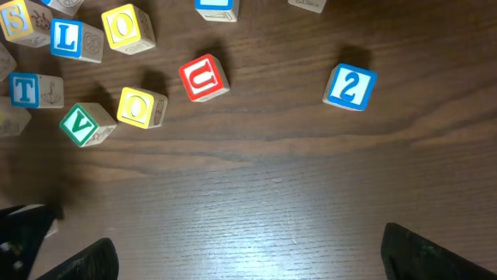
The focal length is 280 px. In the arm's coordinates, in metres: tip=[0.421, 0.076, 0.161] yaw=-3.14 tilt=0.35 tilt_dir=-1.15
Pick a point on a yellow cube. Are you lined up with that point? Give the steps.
Yellow cube: pixel (128, 25)
Where the gripper would land: (268, 171)
Gap right in the image ≈ -0.116 m
Gap up in the image ≈ 0.125 m
Image right, in the arm's axes = (cos(yaw), sin(yaw)) = (cos(-3.14), sin(-3.14)) = (-1.000, -0.002)
Image up, in the arm's axes = (-sin(yaw), cos(yaw)) = (0.002, -1.000)
Move = gap right × image right + gap up × image up = -0.116 × (-1.000, -0.002) + 0.125 × (0.002, -1.000) = (0.116, -0.125) m
Goal = tip + move = (0.421, 0.076) + (0.116, -0.125) = (0.537, -0.049) m
Length of the move = √(0.116² + (-0.125)²) = 0.171 m
Lined up (within 0.02 m)? 0.171 ≥ 0.02, so no
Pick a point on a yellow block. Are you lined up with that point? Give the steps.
Yellow block: pixel (17, 27)
Where the gripper would land: (268, 171)
Gap right in the image ≈ -0.221 m
Gap up in the image ≈ 0.128 m
Image right, in the arm's axes = (cos(yaw), sin(yaw)) = (cos(-3.14), sin(-3.14)) = (-1.000, -0.002)
Image up, in the arm's axes = (-sin(yaw), cos(yaw)) = (0.002, -1.000)
Move = gap right × image right + gap up × image up = -0.221 × (-1.000, -0.002) + 0.128 × (0.002, -1.000) = (0.221, -0.128) m
Goal = tip + move = (0.421, 0.076) + (0.221, -0.128) = (0.642, -0.052) m
Length of the move = √(0.221² + (-0.128)²) = 0.255 m
Lined up (within 0.02 m)? 0.255 ≥ 0.02, so no
